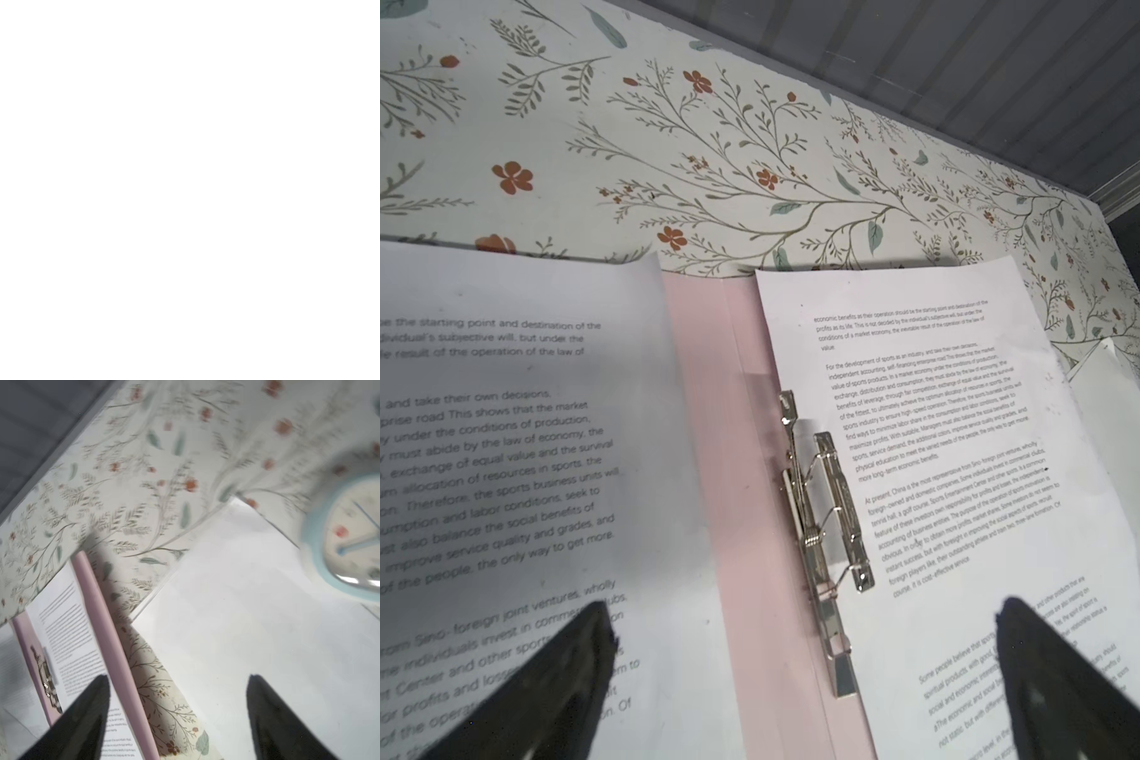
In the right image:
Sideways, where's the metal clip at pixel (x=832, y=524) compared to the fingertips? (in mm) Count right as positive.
+16
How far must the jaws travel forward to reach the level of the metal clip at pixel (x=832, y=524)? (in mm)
99
